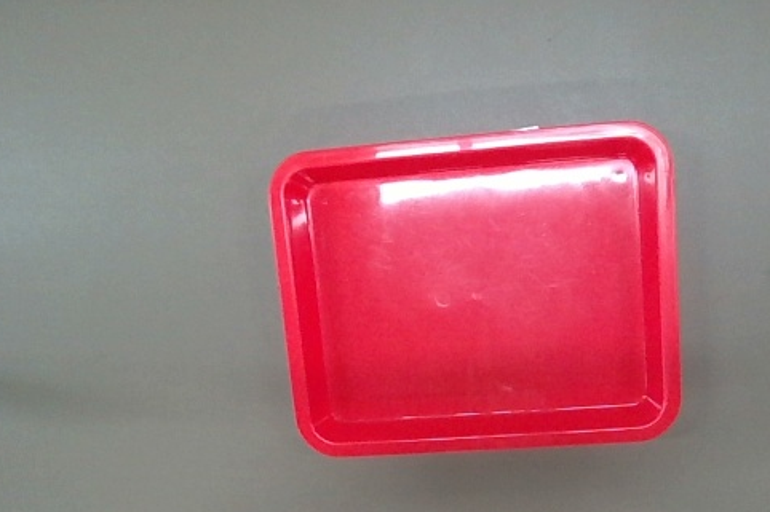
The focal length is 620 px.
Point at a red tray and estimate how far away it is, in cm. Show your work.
Location: (480, 284)
Edge pixels: (281, 301), (675, 279)
Size in pixels = sqrt((675 - 281)^2 + (301 - 279)^2) = 395 px
Real size: about 33.0 cm
Depth = focal length * real size / size in pixels = 620 * 33.0 / 395 = 51.8 cm
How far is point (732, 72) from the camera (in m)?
0.498
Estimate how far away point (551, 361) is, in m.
0.547
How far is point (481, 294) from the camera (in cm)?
54.2
